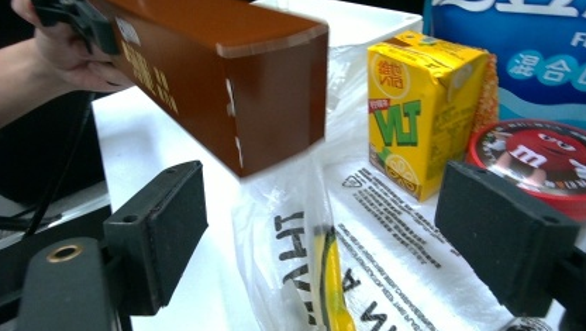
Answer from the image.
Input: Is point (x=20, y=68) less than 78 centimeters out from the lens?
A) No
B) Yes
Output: B
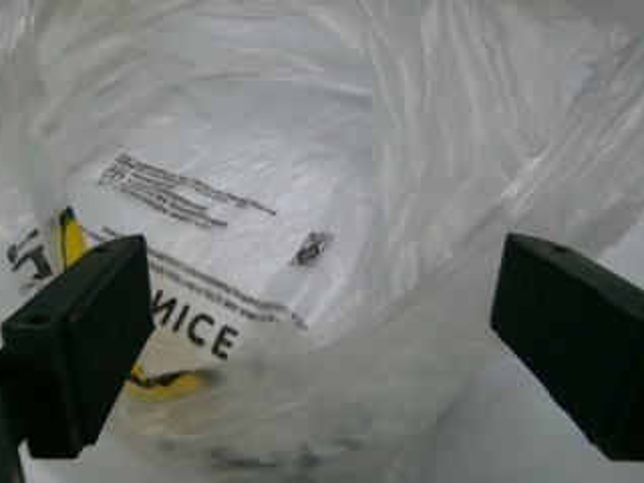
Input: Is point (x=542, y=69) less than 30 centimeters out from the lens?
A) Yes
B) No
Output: A
